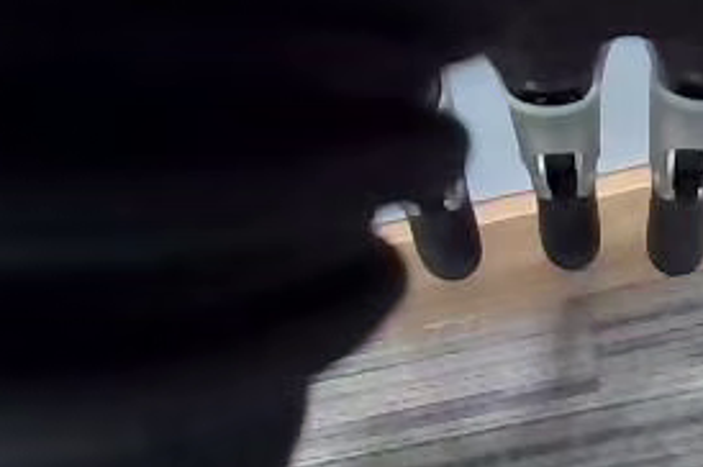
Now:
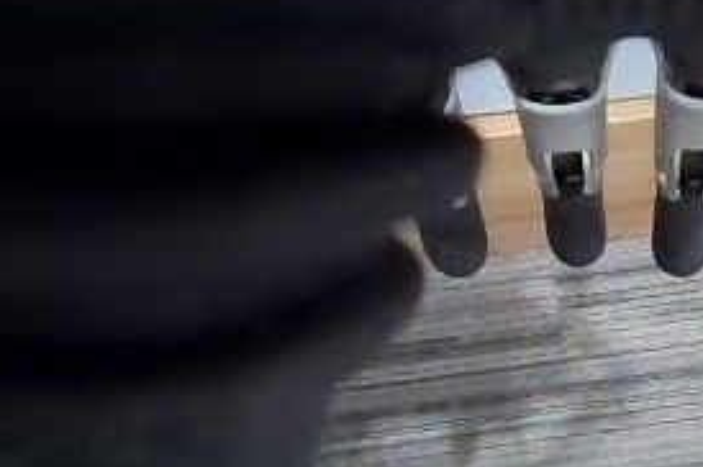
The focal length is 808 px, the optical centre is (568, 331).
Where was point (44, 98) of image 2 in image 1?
on the gripper
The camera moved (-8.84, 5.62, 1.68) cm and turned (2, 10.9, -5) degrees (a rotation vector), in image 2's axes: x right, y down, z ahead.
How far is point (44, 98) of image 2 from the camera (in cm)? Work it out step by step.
Match in image 1: it moves with the camera, so can't triangulate
Estimated depth ≈ 4.8 cm
